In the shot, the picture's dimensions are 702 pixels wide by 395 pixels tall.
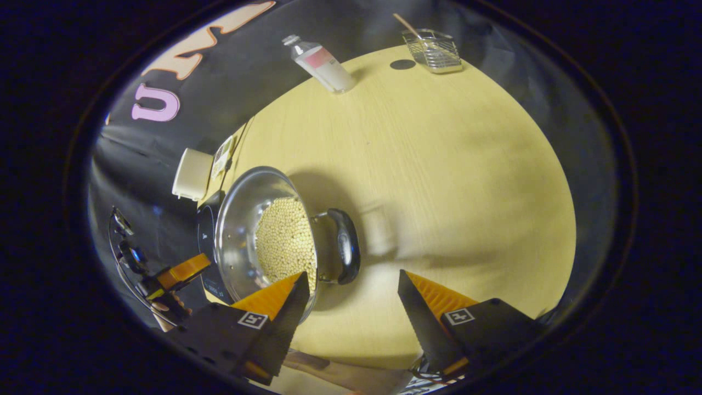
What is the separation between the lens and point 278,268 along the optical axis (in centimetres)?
27.6

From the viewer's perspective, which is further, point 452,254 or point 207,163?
point 207,163

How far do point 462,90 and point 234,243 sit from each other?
0.523 meters

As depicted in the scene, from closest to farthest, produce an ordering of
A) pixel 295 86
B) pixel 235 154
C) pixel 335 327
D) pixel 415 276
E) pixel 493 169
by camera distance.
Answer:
1. pixel 415 276
2. pixel 493 169
3. pixel 335 327
4. pixel 295 86
5. pixel 235 154

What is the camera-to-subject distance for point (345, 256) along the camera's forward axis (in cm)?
14.2

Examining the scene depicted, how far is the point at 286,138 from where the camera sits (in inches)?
13.94

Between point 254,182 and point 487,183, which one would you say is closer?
point 487,183

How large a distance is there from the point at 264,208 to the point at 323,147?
166 mm

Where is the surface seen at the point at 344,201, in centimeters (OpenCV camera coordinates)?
(-0.9, -0.1, 24.9)

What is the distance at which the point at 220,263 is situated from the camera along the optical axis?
0.827 feet

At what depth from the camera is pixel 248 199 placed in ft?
0.914

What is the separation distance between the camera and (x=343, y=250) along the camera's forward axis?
14.5 centimetres

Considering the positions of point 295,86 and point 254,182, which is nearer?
point 254,182

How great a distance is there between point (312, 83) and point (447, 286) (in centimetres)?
56.9

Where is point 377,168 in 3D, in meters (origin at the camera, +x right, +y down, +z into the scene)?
(0.036, -0.053, 0.235)

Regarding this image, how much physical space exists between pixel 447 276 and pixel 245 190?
1.093 ft

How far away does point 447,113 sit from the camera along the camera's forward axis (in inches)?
7.76

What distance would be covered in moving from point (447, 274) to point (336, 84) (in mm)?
391

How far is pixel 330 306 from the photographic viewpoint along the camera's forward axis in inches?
8.87

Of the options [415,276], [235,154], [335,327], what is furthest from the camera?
[235,154]

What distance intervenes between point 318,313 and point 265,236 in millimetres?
184

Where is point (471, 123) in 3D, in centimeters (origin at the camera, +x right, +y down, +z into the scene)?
(16.7, -12.4, 17.9)

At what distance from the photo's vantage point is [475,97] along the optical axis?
17.5cm
